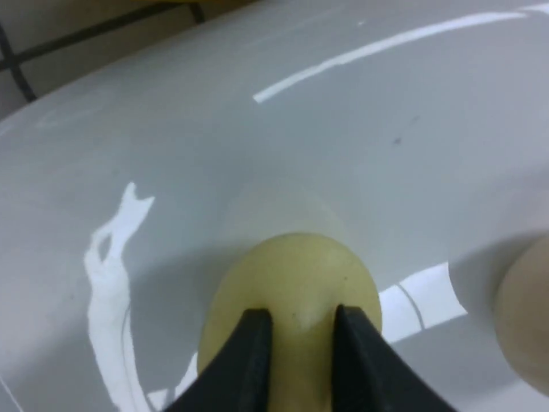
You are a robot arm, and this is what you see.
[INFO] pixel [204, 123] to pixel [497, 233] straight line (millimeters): 93
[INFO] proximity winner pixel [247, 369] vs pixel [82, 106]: pixel [247, 369]
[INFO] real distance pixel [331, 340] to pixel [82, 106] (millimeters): 78
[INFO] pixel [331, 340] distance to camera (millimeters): 109
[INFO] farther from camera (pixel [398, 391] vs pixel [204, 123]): pixel [204, 123]
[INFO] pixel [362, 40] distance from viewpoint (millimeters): 130
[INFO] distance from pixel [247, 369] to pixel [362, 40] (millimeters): 85
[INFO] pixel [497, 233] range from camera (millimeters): 156
